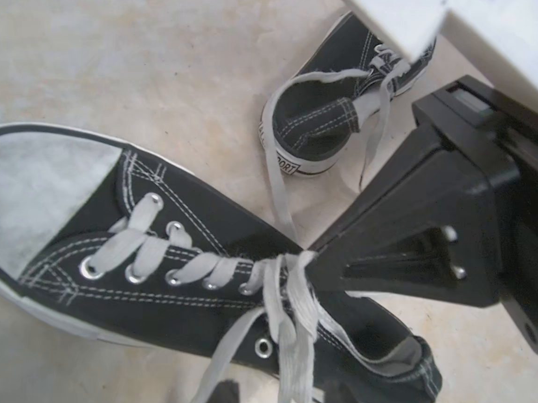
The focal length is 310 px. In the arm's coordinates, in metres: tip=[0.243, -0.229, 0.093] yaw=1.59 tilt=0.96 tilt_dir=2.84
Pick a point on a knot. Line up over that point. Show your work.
Knot: at (299, 292)
Spot straight below the gripper: (209, 377)
Error right in the image ~ 0.024 m
Error up in the image ~ 0.034 m
Image right, in the arm's axes = (cos(yaw), sin(yaw)) = (cos(1.59), sin(1.59)) = (-0.019, 1.000)
Image up, in the arm's axes = (-sin(yaw), cos(yaw)) = (-1.000, -0.019)
Move = error right * image right + error up * image up = 0.024 * (-0.019, 1.000) + 0.034 * (-1.000, -0.019) = (-0.034, 0.023) m
Goal = tip + move = (0.243, -0.229) + (-0.034, 0.023) = (0.209, -0.206) m
Length of the move = sqrt((-0.034)**2 + 0.023**2) = 0.041 m
Lined up already (within 0.02 m)? 0.041 >= 0.02, so no
